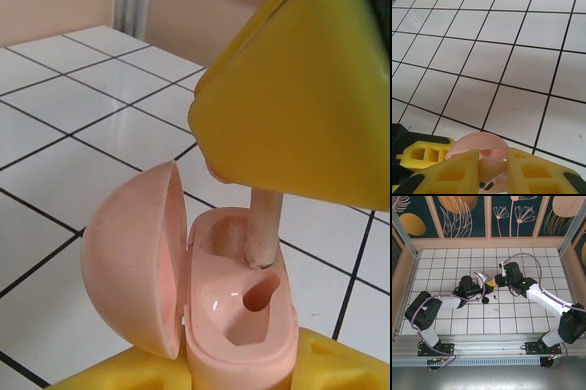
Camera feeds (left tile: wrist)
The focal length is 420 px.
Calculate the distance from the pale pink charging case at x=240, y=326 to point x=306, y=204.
34.2 centimetres

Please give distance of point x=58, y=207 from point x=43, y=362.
13.4 centimetres

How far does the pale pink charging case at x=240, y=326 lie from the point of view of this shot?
7.8 centimetres

